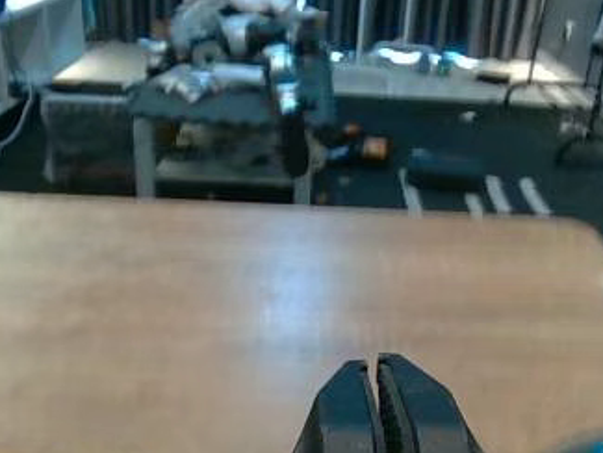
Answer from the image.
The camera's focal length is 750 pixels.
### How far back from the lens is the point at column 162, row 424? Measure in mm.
375 millimeters

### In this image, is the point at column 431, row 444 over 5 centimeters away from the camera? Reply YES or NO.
YES

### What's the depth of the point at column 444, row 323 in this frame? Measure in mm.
488 millimeters

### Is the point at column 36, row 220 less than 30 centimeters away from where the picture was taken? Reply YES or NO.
NO

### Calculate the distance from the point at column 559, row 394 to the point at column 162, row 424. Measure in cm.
22.3 centimeters

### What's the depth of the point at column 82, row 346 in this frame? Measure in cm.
44.1 centimeters

